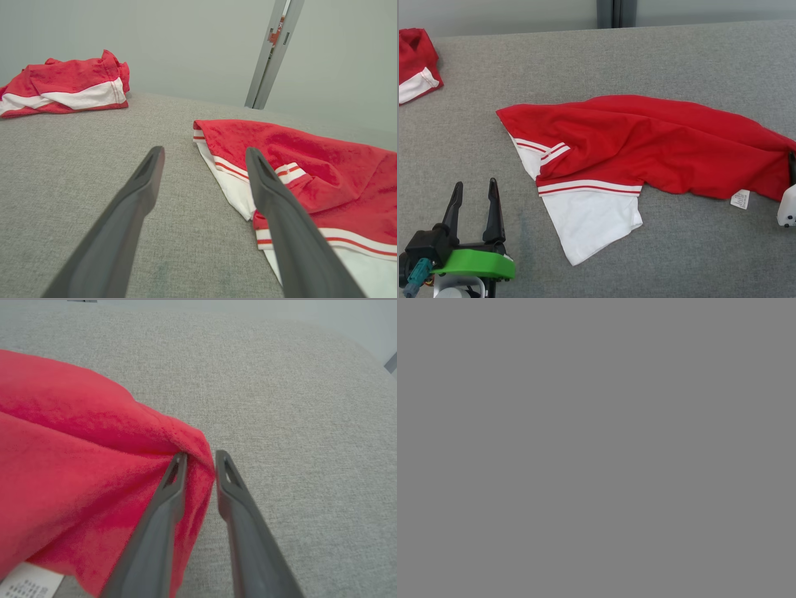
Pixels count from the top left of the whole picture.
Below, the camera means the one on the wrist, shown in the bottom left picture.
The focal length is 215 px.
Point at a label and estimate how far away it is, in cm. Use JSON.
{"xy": [30, 585], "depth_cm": 10.0}
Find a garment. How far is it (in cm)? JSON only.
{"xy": [23, 458], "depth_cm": 11.0}
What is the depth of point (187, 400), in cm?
18.0
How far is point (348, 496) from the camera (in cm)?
15.1
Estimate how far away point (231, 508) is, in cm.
7.1
